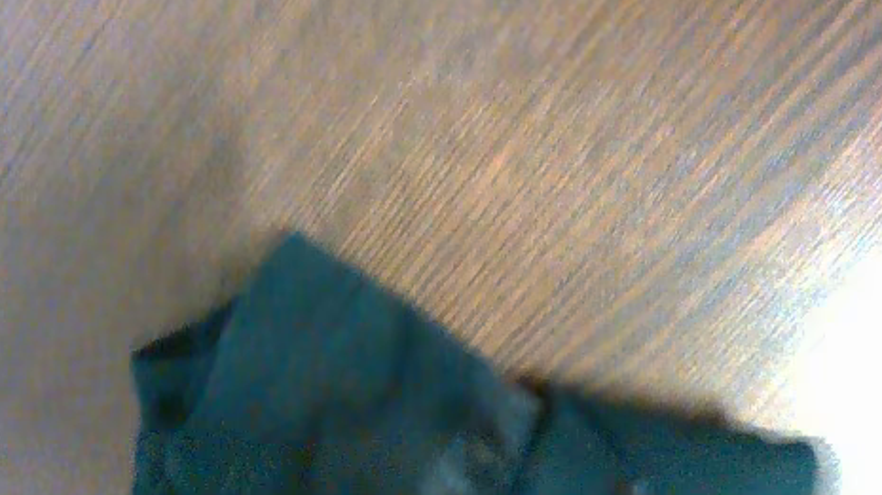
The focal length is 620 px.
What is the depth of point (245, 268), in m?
0.175
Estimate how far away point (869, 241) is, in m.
0.145
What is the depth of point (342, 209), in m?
0.170
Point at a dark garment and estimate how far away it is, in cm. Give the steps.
Pixel: (313, 393)
Opposite edges: (140, 437), (809, 446)
Apparent size = √((809 − 140)² + (446 − 437)²) = 669 px
Actual size ≈ 18.1 cm
Depth = focal length × actual size / apparent size = 620 × 18.1 / 669 = 16.8 cm
